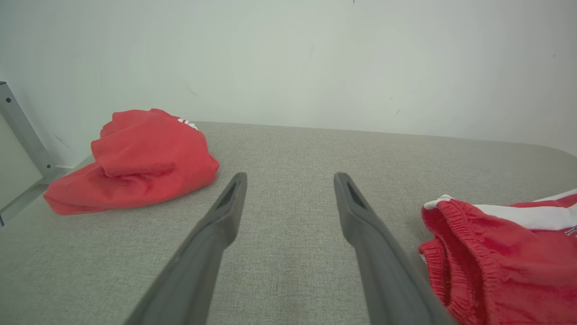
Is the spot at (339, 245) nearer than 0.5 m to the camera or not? Yep
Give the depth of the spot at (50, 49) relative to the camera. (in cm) 50.0 cm
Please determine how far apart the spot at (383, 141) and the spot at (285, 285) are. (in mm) 309 mm
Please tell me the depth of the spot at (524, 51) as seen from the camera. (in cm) 51.3 cm
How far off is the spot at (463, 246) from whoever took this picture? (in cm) 17.8 cm
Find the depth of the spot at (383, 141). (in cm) 39.9 cm
